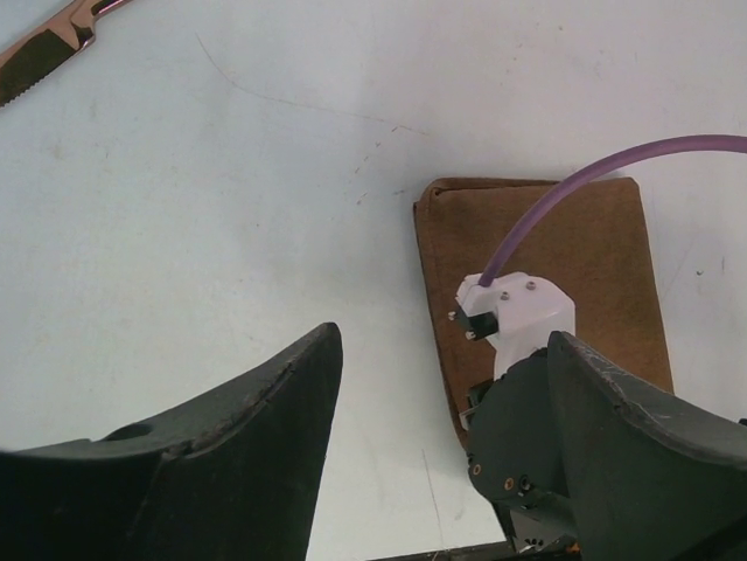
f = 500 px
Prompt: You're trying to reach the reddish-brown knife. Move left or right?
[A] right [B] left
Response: B

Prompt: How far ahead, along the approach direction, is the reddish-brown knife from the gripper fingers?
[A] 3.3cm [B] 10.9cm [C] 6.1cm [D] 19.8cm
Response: D

